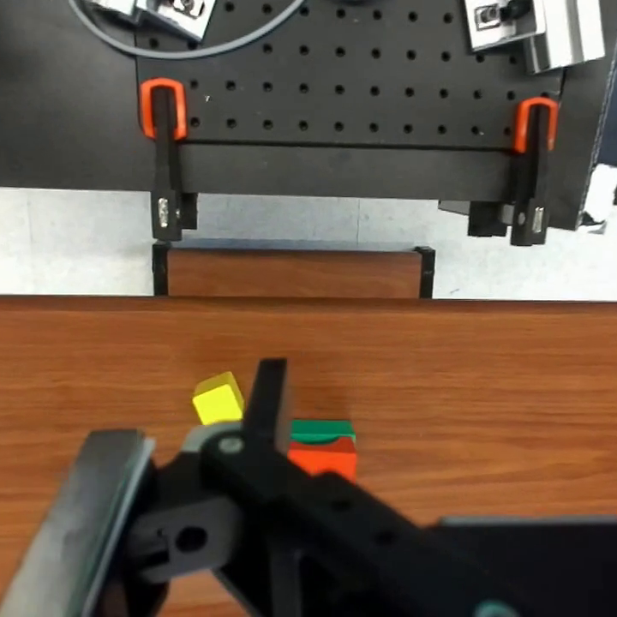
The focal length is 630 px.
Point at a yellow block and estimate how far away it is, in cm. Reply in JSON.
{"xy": [216, 399], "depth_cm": 44.7}
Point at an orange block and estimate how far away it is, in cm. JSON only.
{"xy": [323, 457], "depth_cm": 44.3}
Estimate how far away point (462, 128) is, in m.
0.458
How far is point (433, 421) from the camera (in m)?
0.512
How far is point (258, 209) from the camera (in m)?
1.168
